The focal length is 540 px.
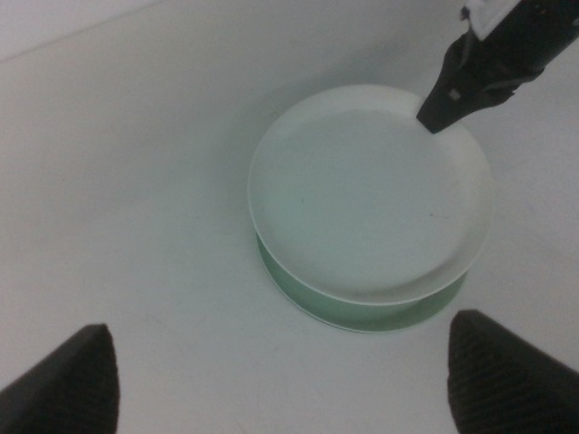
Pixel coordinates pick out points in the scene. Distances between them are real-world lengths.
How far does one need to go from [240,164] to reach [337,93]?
0.13 m

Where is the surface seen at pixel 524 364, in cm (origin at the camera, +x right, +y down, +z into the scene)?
(3.9, 2.4, 9.2)

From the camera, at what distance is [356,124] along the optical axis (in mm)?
453

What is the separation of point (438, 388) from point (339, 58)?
36.9 centimetres

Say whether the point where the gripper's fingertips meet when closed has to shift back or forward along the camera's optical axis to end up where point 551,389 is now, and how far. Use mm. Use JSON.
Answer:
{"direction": "back", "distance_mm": 35}

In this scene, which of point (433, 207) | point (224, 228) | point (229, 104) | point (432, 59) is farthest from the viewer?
point (432, 59)

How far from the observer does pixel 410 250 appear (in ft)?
1.30

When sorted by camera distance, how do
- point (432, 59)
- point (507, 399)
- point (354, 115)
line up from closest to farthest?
point (507, 399) → point (354, 115) → point (432, 59)

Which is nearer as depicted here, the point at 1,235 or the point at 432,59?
the point at 1,235

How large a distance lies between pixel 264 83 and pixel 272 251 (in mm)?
261

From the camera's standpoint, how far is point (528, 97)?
586 mm

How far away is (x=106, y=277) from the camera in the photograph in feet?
1.53

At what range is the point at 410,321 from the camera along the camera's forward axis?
0.45 metres

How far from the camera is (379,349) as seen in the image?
0.44m

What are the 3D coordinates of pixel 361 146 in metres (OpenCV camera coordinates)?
(0.058, -0.057, 0.442)

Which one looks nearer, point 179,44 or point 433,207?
point 433,207

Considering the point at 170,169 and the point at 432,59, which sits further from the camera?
the point at 432,59

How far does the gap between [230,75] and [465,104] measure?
0.944ft

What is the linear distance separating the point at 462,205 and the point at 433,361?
0.13 metres

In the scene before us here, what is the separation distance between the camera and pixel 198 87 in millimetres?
585

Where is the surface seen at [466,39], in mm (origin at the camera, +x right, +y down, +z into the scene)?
(119, -120, 374)

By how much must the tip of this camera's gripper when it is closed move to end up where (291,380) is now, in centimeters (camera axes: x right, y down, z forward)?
(0.1, 9.8, 30.6)

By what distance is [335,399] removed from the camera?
16.48 inches

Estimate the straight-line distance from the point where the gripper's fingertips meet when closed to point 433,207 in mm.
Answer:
316

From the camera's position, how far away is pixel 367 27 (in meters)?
0.64

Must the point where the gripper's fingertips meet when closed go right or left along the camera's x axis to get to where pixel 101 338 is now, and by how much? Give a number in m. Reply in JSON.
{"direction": "left", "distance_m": 0.038}

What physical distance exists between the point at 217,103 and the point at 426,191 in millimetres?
257
